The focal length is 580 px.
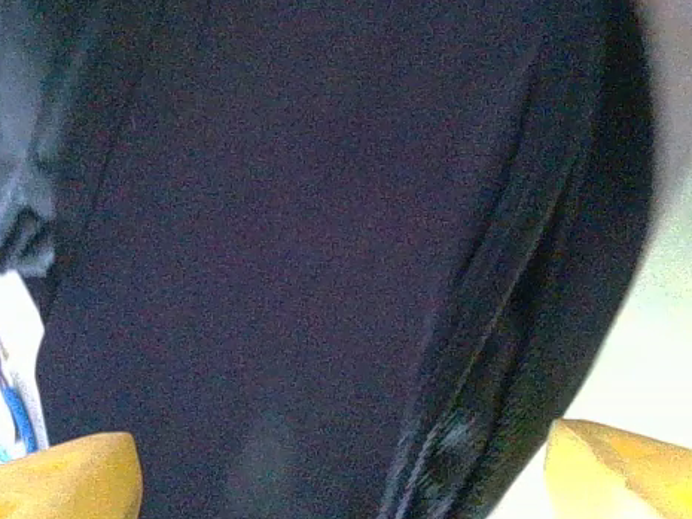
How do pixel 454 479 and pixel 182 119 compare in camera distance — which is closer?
pixel 454 479

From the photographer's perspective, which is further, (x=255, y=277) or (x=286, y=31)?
(x=255, y=277)

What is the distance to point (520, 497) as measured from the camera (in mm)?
169

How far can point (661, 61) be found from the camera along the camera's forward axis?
0.390 feet

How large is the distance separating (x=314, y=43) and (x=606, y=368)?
0.383 feet

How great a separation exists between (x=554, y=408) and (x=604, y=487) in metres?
0.081

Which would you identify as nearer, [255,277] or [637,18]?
[637,18]

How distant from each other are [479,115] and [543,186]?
0.077ft

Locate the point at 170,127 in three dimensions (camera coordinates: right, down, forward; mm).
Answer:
(-66, -49, 212)

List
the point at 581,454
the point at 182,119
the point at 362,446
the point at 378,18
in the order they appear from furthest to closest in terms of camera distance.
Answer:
the point at 182,119
the point at 362,446
the point at 378,18
the point at 581,454

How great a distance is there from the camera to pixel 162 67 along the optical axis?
208 millimetres

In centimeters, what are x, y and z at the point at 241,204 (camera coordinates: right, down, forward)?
(-3.6, -1.9, 19.7)

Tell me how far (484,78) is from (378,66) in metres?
0.031

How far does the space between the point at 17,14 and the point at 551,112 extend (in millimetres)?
197

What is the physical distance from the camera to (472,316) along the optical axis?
150mm

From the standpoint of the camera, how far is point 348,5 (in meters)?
0.156

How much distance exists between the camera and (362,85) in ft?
0.523

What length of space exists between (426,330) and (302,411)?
6.1cm

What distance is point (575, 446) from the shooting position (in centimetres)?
8.5

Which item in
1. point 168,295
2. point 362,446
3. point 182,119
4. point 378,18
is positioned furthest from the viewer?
point 168,295

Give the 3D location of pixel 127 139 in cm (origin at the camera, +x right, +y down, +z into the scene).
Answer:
(-8.9, -4.9, 23.0)

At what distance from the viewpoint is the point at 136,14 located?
20.7 cm

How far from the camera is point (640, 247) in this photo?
13.1 cm
